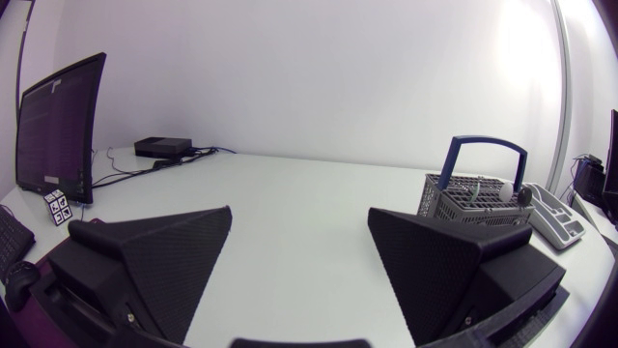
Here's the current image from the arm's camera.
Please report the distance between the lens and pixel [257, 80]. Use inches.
That's 29.6 inches.
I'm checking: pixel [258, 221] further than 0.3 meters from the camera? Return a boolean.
True
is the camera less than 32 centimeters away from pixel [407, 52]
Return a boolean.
False
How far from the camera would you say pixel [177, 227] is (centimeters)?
That's 6.0 centimeters.
